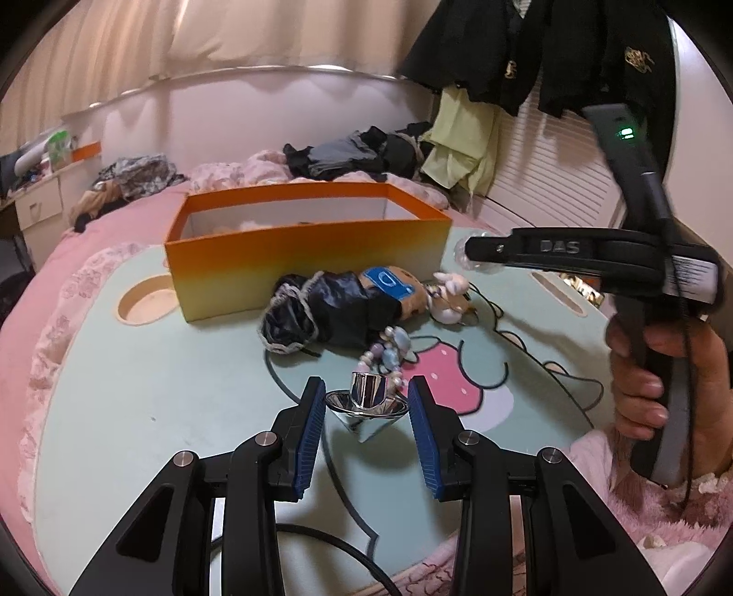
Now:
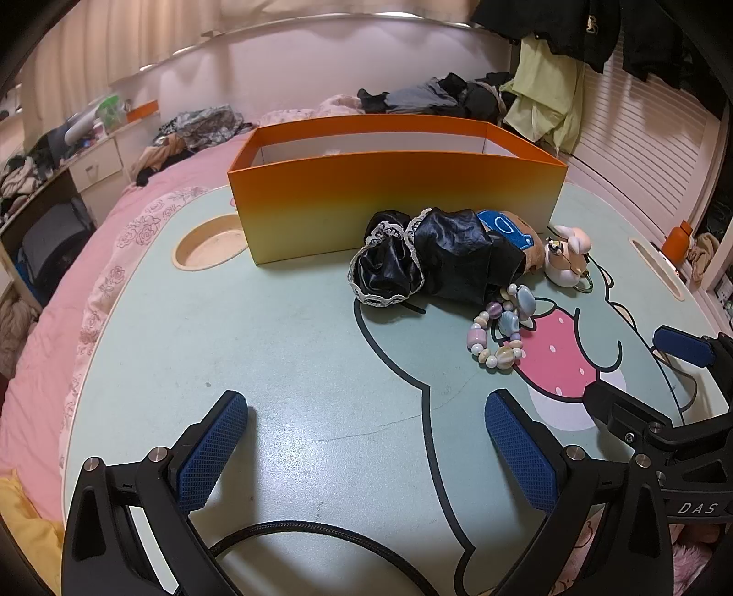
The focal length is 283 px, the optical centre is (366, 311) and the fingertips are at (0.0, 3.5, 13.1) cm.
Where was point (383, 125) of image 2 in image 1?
[296, 193]
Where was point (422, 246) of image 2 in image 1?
[314, 303]
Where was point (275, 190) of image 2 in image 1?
[201, 262]
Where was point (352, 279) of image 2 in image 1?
[260, 332]
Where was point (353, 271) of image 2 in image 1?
[262, 325]
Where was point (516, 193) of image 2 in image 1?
[404, 248]
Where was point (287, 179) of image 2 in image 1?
[211, 250]
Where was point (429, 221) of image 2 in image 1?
[319, 283]
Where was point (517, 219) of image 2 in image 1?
[401, 272]
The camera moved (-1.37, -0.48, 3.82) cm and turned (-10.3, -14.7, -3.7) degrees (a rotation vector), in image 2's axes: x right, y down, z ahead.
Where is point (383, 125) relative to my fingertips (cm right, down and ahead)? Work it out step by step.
In image 1: (296, 193)
Lens distortion: too large to triangulate
Depth by eye ≈ 22.5 cm
Right of the camera ≈ 1.6 cm
Down from the camera ≈ -17.5 cm
Offset = (right, down, depth) - fingertips = (1.6, -17.5, 22.5) - (0.0, 3.5, 13.1) = (1.6, -21.0, 9.4) cm
Between the fingers? no
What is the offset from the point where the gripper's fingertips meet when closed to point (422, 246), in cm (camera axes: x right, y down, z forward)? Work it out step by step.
In image 1: (314, 303)
Lens distortion: too large to triangulate
Depth by eye ≈ 13.3 cm
Right of the camera ≈ 2.7 cm
Down from the camera ≈ -3.2 cm
Offset = (right, down, depth) - fingertips = (2.7, -3.2, 13.3) - (0.0, 3.5, 13.1) = (2.7, -6.7, 0.2) cm
Between the fingers? no
